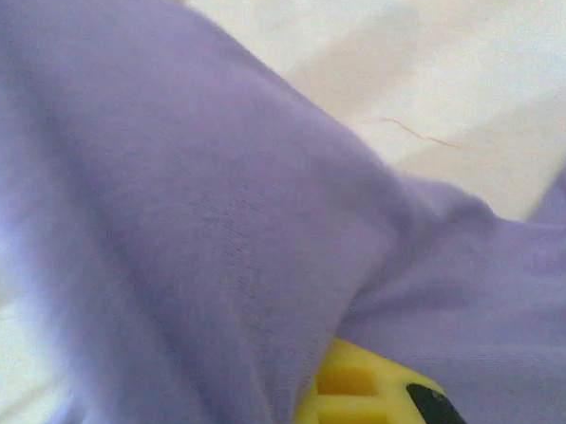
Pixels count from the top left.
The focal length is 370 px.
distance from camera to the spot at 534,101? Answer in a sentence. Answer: The range from the camera to the spot at 534,101 is 31.3 cm.
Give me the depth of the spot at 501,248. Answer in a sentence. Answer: The distance from the camera to the spot at 501,248 is 24.7 cm.
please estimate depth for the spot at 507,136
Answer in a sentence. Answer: The range from the camera to the spot at 507,136 is 30.2 cm.
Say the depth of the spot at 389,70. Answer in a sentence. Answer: The camera is separated from the spot at 389,70 by 37.3 cm.
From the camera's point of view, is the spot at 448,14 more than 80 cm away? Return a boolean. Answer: False
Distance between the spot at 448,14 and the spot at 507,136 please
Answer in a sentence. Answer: The distance of the spot at 448,14 from the spot at 507,136 is about 17.6 cm.
